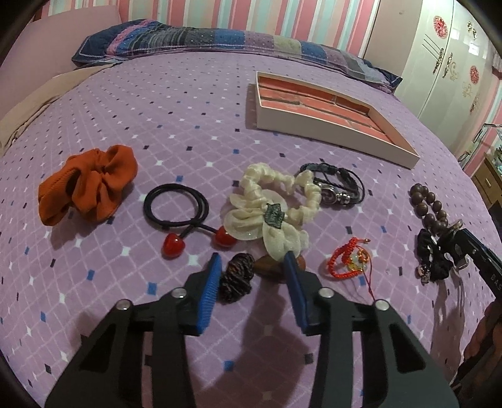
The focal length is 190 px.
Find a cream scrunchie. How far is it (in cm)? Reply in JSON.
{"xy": [262, 213], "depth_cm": 13.7}
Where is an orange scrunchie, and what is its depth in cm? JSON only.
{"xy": [91, 180], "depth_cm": 10.4}
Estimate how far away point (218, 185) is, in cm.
17.5
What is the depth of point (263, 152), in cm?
21.9
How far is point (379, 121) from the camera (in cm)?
38.7
